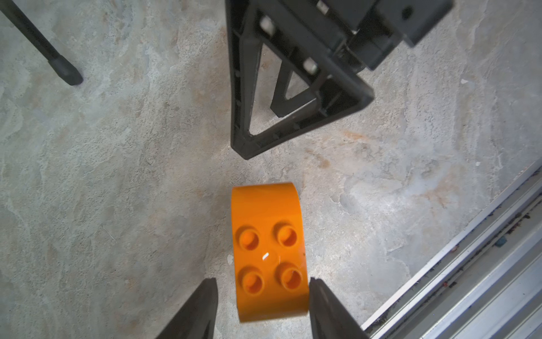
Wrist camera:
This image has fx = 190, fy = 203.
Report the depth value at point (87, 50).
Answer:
0.219 meters
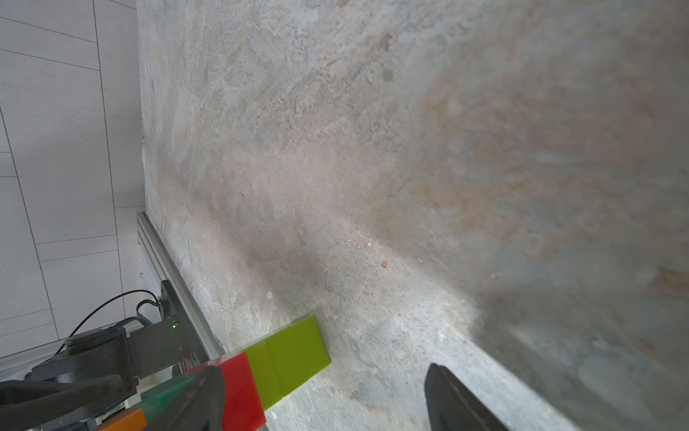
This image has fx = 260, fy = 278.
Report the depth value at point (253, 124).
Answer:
0.202 meters
